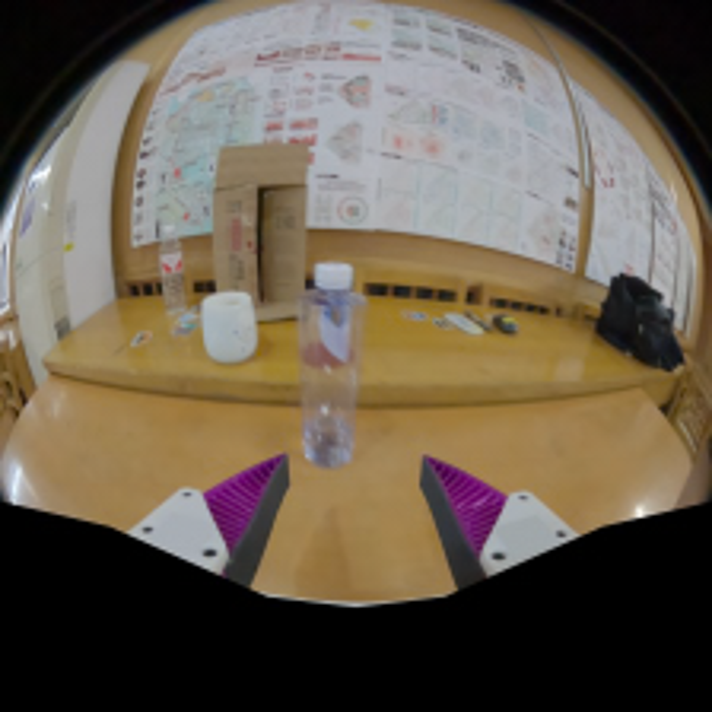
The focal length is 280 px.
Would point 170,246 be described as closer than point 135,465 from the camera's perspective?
No

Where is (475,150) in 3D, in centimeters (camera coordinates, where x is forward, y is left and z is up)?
(62.5, -37.0, 63.5)

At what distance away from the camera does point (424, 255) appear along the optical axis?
0.799 metres

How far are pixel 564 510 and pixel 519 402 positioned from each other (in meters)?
0.246

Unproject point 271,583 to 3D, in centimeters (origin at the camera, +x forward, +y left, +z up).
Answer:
(18.1, 7.9, -21.4)

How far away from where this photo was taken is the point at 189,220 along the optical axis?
678 mm

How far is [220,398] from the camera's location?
402mm

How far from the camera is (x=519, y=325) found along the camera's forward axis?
2.331 ft

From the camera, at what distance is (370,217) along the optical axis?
72.4 cm

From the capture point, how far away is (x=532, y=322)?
2.487 feet

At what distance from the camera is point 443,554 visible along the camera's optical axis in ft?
0.722

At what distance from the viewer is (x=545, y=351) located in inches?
22.28

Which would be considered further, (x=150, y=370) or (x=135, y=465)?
(x=150, y=370)

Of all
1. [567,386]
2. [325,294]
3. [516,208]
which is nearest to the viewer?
[325,294]

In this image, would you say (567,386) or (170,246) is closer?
(567,386)

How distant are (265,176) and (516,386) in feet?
2.197

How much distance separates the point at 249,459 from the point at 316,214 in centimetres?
65.7

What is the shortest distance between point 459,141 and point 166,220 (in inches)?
37.78

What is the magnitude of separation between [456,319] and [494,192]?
0.465 metres

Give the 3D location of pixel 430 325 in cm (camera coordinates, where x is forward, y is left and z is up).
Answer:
(63.1, -17.3, 6.8)

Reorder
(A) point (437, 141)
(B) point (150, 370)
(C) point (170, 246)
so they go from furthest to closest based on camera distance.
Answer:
(A) point (437, 141), (C) point (170, 246), (B) point (150, 370)

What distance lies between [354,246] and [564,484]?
0.775 m

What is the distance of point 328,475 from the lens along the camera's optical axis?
312mm
